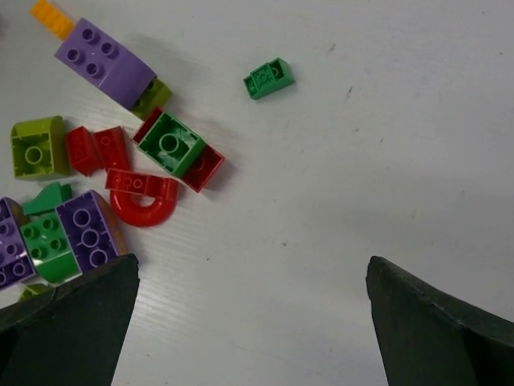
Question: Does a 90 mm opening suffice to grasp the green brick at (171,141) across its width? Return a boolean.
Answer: true

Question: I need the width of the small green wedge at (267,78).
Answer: ~20 mm

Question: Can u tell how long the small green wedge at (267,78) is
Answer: ~35 mm

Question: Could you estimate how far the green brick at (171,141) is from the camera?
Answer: ~273 mm

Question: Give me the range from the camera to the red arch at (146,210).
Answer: ~297 mm

